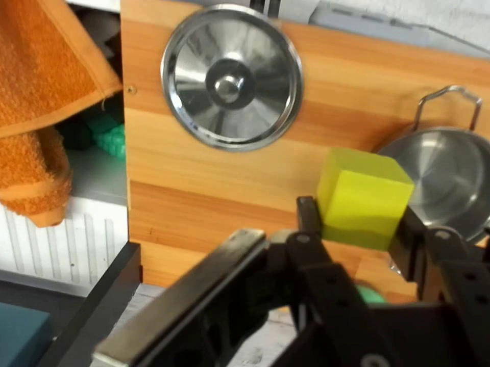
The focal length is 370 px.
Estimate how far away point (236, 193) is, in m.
0.306
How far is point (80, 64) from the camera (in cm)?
27.9
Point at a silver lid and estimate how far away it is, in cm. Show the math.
Pixel: (231, 74)
Edges: (178, 25), (284, 131)
Apparent span = sqrt((284 - 178)^2 + (131 - 25)^2) = 150 px
Real span: about 10.0 cm
Distance = focal length * real span / apparent span = 370 * 10.0 / 150 = 24.7 cm
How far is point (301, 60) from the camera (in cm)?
25.3
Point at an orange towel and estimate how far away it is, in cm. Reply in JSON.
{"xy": [41, 74], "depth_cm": 27.8}
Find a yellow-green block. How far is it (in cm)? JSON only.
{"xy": [365, 189], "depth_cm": 14.3}
